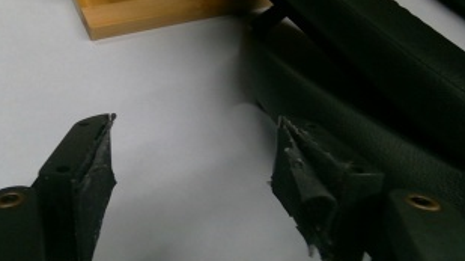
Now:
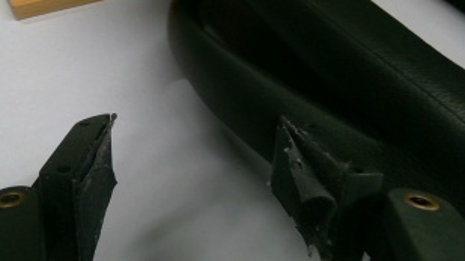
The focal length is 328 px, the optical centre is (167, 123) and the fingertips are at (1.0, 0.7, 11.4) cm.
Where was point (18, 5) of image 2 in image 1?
[95, 27]
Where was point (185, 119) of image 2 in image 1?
[247, 141]
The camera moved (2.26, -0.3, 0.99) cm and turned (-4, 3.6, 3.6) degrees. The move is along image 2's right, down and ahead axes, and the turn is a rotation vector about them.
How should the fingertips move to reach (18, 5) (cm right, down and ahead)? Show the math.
Same point in image 1: (95, 27)
Lens distortion: small
Corrected for the turn = (95, 27) rotated by (4, -3.6, -3.6) degrees = (64, 5)
Shift in x = 64 - 18 = 46 px
Pixels from centre = 64 - 167 = -103 px
Depth = (focal length * move right - pixels from centre * move ahead) / shift = (328 * 2.26 - (-103) * 0.99) / 46 = (741.28 - (-101.97)) / 46 = 843.25 / 46 = 18.3 cm
Right of the camera = (x - centre x) * depth / focal length = (18 - 167) * 18.3 / 328 = -8.3 cm
Down from the camera = (y - centre y) * depth / focal length = (5 - 123) * 18.3 / 328 = -6.6 cm
From the fingertips = (right, down, depth) - fingertips = (-8.3, -6.6, 18.3) - (1.0, 0.7, 11.4) = (-9.3, -7.3, 6.9) cm
If I closed now, would that point be between the fingertips? no
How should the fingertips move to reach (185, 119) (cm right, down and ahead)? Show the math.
Same point in image 1: (247, 141)
Lens distortion: small
Corrected for the turn = (247, 141) rotated by (4, -3.6, -3.6) degrees = (226, 114)
Shift in x = 226 - 185 = 41 px
Pixels from centre = 226 - 167 = 59 px
Depth = (focal length * move right - pixels from centre * move ahead) / shift = (328 * 2.26 - 59 * 0.99) / 41 = (741.28 - 58.41) / 41 = 682.87 / 41 = 16.7 cm
Right of the camera = (x - centre x) * depth / focal length = (185 - 167) * 16.7 / 328 = 0.9 cm
Down from the camera = (y - centre y) * depth / focal length = (119 - 123) * 16.7 / 328 = -0.2 cm
From the fingertips = (right, down, depth) - fingertips = (0.9, -0.2, 16.7) - (1.0, 0.7, 11.4) = (-0.1, -0.9, 5.3) cm
If I closed now, would that point be between the fingertips? no
